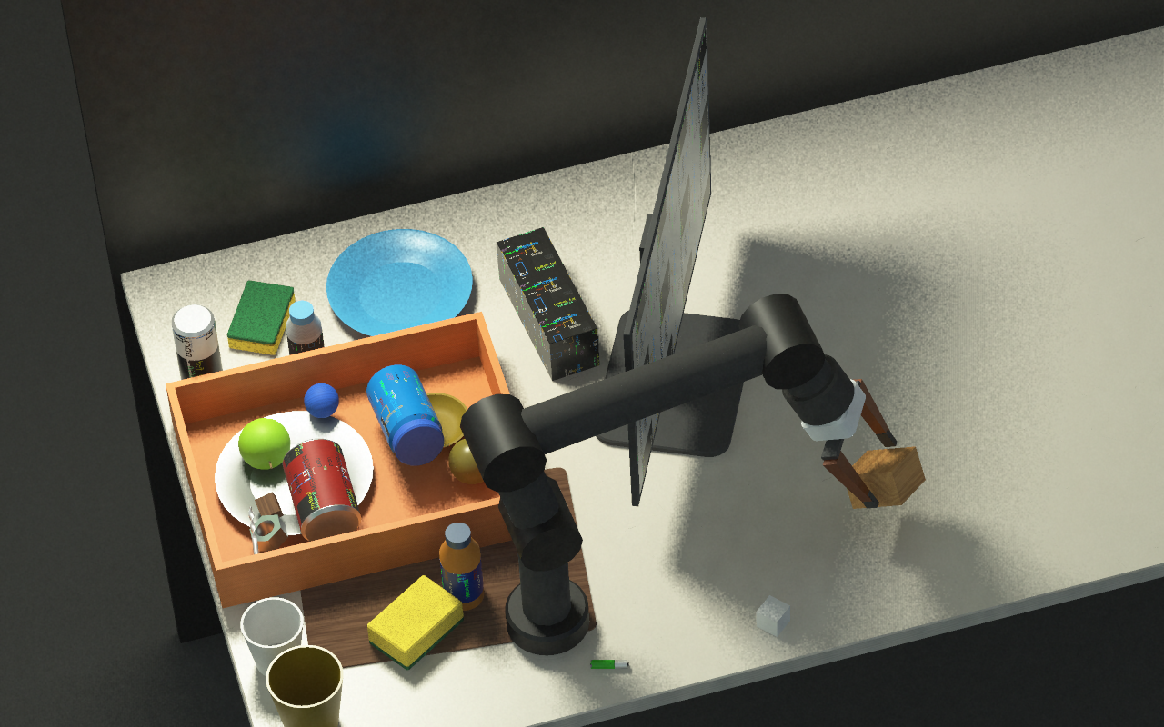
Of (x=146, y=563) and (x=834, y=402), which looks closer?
(x=834, y=402)

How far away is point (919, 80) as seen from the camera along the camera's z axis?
18.760 feet

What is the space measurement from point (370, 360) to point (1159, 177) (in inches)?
41.34

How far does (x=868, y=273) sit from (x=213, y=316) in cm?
83.4

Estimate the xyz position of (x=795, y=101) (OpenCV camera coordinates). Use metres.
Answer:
(0.278, -0.341, 5.680)

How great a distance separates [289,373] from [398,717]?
50.7 cm

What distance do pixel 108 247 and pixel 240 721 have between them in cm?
85.8

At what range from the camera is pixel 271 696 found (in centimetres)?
502.4

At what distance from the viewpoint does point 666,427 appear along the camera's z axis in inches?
210.73

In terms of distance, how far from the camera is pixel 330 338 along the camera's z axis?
5.480 meters

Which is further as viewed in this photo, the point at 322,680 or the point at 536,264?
the point at 536,264

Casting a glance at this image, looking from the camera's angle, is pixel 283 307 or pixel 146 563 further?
pixel 146 563

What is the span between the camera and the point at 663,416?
536.4cm

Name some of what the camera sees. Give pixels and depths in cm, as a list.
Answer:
- plate (398, 282): 553.1 cm
- nut (275, 534): 521.8 cm

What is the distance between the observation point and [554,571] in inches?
199.03

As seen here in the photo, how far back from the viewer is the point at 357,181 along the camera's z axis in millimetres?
5560

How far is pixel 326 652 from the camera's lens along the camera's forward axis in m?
5.049

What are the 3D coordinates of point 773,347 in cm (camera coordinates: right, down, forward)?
(21.8, -1.8, 497.2)
